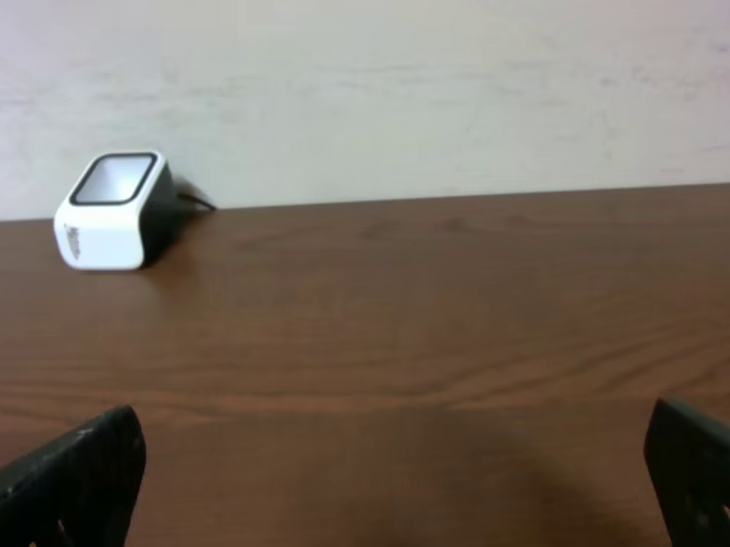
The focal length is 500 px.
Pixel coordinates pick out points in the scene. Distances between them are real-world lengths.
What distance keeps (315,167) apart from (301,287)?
197mm

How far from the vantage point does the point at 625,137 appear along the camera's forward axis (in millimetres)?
563

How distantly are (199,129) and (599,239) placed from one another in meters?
0.454

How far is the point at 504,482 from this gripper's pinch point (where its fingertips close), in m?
0.205

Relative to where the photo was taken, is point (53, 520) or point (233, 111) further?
point (233, 111)

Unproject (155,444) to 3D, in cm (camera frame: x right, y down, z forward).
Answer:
(-12.9, 10.6, 31.2)

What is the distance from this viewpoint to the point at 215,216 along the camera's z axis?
1.978 ft

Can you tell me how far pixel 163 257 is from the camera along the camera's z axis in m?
0.524

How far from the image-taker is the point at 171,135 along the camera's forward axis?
22.64 inches

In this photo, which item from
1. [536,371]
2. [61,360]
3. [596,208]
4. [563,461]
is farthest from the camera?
[596,208]

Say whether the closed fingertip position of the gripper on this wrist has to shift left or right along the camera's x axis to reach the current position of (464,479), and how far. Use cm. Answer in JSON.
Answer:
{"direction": "right", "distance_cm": 5.1}

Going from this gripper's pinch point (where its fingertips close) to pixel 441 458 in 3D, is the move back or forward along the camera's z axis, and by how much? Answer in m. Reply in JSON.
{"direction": "forward", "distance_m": 0.191}

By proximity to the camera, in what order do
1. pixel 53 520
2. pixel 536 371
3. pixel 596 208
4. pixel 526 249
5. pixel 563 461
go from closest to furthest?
1. pixel 53 520
2. pixel 563 461
3. pixel 536 371
4. pixel 526 249
5. pixel 596 208

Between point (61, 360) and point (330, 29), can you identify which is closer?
point (61, 360)

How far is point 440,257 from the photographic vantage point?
1.577ft

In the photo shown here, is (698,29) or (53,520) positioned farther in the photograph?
(698,29)

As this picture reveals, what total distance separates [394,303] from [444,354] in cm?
7.8

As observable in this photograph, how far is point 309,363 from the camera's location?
36.4cm

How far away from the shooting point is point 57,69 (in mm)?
540

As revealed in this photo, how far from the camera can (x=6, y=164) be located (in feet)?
1.958

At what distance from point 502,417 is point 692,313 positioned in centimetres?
19.8

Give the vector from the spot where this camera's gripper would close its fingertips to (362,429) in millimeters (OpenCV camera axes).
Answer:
(-5, 63, 214)

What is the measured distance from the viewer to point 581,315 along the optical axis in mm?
390

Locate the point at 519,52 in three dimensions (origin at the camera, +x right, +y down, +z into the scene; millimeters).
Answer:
(166, -238, 520)

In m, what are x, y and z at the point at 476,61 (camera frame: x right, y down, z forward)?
(0.121, -0.229, 0.525)

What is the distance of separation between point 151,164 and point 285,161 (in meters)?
0.145

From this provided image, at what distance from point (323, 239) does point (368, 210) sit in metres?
0.082
